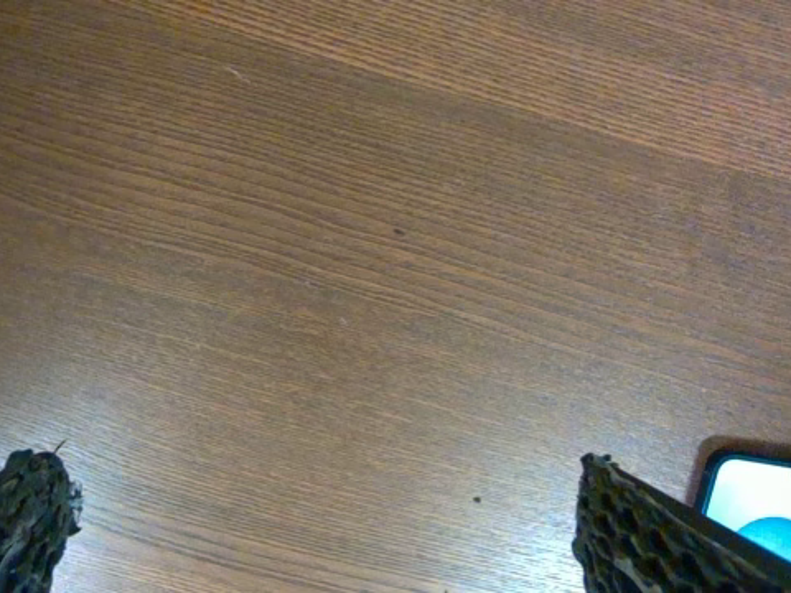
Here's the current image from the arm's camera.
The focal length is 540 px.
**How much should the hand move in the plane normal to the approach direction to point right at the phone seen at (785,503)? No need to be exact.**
Go 23 centimetres to the right and 14 centimetres down.

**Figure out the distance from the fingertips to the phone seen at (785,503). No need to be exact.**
Close to 29 centimetres.

